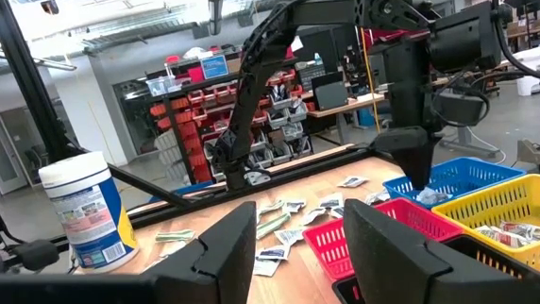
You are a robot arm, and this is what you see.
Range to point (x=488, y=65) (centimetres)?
Its depth is about 34.8 centimetres.

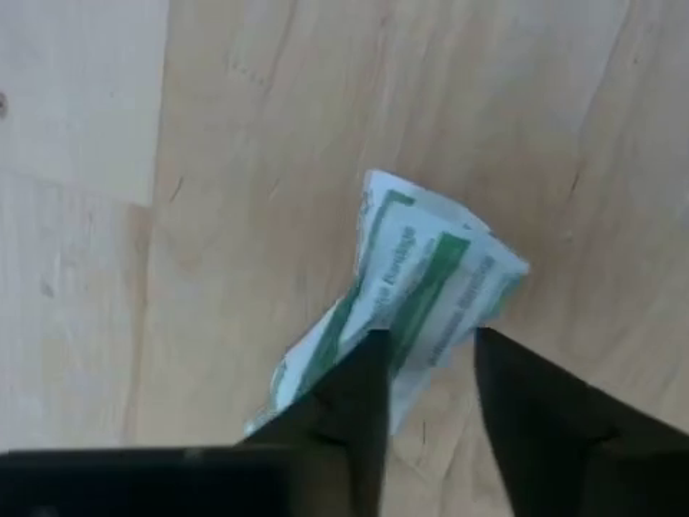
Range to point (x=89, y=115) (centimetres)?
Its depth is about 11.3 centimetres.

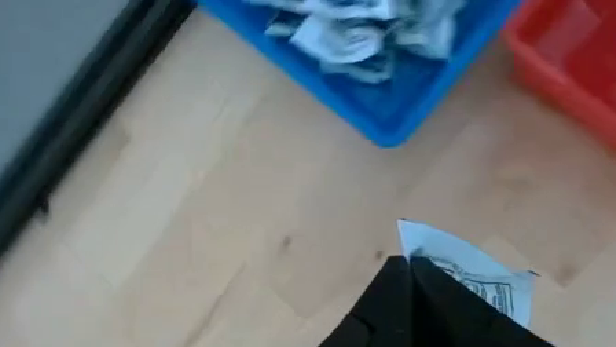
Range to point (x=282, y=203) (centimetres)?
Its depth is about 24.4 centimetres.

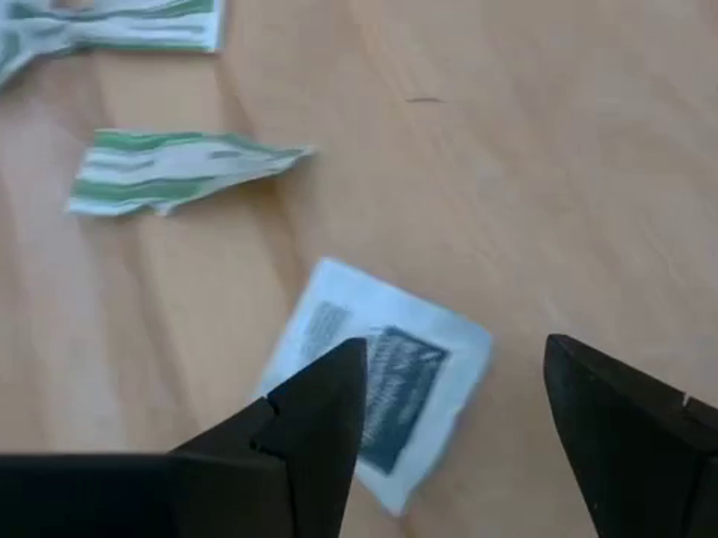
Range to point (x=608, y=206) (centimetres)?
Its depth is about 12.7 centimetres.

